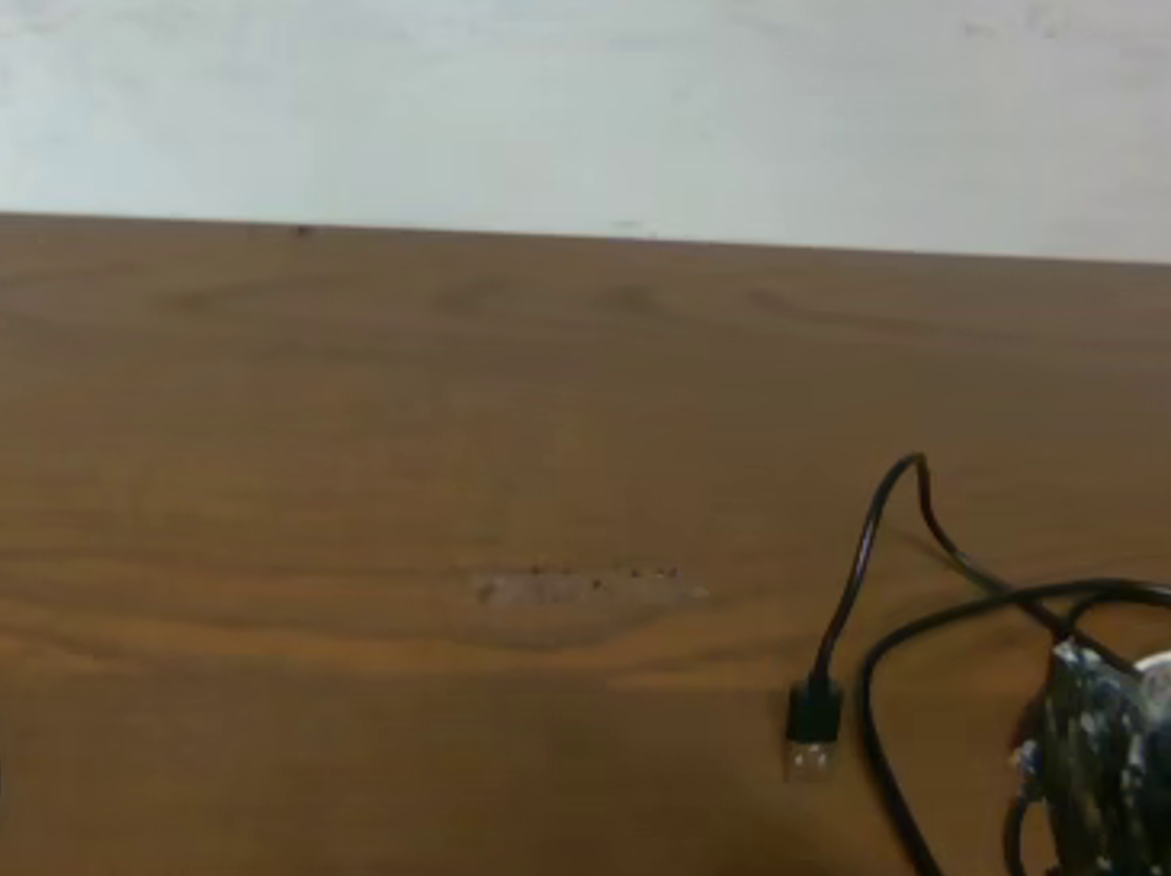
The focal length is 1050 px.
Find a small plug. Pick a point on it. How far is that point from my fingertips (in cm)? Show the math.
Where the fingertips would meet: at (491, 788), depth: about 9.5 cm
Small plug: at (813, 697), depth: about 32.0 cm
Ahead = object depth - fingertip depth = 32.0 - 9.5 = 22.5 cm
Right of the fingertips: about 9.9 cm
Down from the fingertips: about 5.5 cm
Total distance = sqrt(ahead^2 + right^2 + down^2) = sqrt(22.5^2 + 9.9^2 + 5.5^2) = 25.2 cm
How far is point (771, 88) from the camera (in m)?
0.574
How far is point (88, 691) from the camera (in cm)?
31.3
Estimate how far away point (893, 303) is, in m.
0.567
